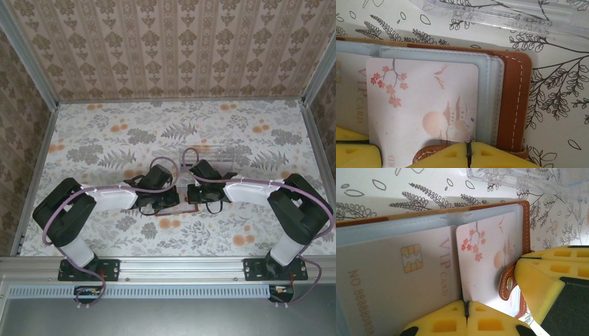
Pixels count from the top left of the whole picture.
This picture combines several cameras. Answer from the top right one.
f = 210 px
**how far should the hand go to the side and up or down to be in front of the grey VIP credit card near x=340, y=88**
left: 6.9cm / up: 1.6cm

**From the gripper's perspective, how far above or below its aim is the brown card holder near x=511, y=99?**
up: 2.4cm

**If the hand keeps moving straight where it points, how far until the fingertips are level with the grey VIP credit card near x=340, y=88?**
3.0cm

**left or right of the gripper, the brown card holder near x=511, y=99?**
right

